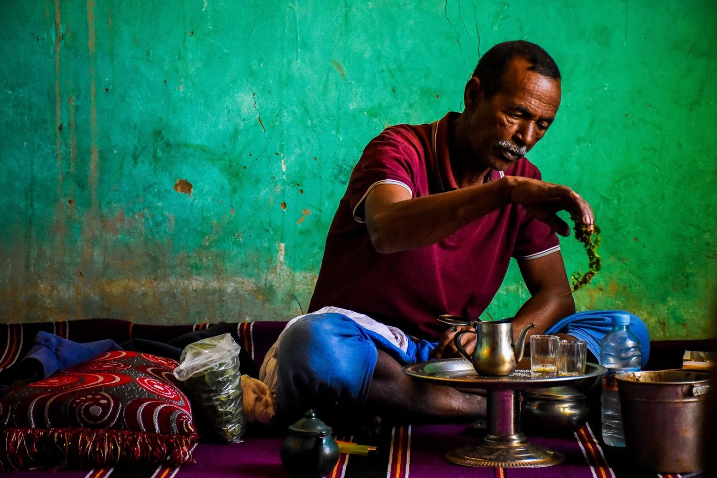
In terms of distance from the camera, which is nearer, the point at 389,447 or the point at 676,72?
the point at 389,447

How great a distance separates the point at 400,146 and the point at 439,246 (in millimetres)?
445

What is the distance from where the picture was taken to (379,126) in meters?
4.21

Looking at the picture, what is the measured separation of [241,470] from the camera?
7.43 ft

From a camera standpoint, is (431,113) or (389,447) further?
(431,113)

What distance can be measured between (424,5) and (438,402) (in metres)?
2.42

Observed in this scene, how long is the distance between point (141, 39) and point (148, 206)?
3.04ft

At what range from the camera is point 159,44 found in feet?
13.5

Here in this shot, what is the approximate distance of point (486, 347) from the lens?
225cm

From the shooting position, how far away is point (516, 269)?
14.0 feet

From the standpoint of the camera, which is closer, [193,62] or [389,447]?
[389,447]

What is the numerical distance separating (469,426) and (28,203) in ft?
9.02

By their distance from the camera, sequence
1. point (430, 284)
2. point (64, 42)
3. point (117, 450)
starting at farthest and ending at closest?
1. point (64, 42)
2. point (430, 284)
3. point (117, 450)

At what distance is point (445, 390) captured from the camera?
9.00ft

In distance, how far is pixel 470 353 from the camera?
278 cm

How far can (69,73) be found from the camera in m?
4.11

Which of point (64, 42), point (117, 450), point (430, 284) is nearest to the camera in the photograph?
point (117, 450)

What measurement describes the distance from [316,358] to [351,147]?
1892mm

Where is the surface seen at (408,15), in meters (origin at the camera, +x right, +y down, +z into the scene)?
(0.28, -1.26, 4.20)

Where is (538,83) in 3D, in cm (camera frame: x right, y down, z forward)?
(70, -60, 288)

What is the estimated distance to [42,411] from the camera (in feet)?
7.89

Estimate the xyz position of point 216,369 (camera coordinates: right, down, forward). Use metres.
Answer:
(-0.50, 0.46, 2.62)

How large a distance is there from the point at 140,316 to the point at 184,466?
1.95 meters
